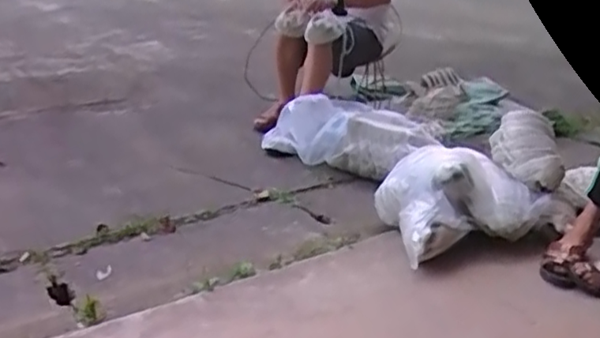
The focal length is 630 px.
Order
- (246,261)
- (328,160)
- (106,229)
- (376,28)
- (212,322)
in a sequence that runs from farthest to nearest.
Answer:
(376,28) → (328,160) → (106,229) → (246,261) → (212,322)

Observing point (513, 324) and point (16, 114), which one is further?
point (16, 114)

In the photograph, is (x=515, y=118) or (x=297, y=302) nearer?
(x=297, y=302)

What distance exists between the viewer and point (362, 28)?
279.8 cm

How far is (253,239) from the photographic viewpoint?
1768 millimetres

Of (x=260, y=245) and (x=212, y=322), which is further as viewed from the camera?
(x=260, y=245)

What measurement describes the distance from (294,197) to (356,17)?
100.3 cm

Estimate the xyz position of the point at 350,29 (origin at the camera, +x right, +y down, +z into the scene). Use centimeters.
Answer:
(21.5, -59.9, 269.3)

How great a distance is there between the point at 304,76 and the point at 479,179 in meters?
1.20

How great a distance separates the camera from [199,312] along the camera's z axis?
4.661ft

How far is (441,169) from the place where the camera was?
5.504 ft

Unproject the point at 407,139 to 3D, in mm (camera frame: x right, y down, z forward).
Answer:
(402, -110, 2336)

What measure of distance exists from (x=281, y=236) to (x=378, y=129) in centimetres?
66.2

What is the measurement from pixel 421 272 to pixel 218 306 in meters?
0.53

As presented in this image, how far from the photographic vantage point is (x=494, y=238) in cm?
175.8

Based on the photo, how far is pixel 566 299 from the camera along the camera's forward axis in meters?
1.52

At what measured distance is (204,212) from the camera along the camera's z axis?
2.02m

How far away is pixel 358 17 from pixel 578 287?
5.278 ft

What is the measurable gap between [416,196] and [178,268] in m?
0.66

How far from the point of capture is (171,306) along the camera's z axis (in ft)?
4.87

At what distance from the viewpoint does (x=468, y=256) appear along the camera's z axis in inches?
66.39

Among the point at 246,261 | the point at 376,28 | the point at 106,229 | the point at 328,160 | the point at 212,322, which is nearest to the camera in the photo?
the point at 212,322

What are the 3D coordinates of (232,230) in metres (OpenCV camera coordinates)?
(-0.199, 0.183, 1.852)
